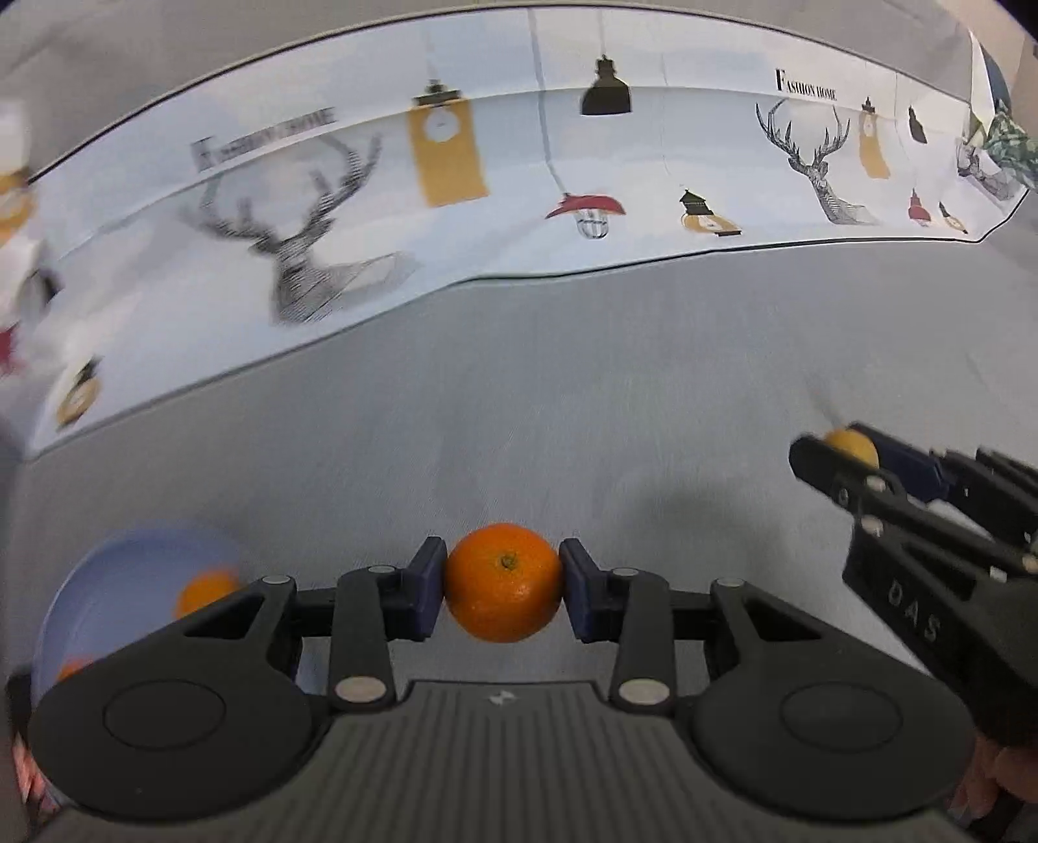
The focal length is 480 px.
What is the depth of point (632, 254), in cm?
37.7
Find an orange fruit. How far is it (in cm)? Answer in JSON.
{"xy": [503, 574], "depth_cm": 12.3}
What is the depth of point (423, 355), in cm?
31.2
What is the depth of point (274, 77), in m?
0.287
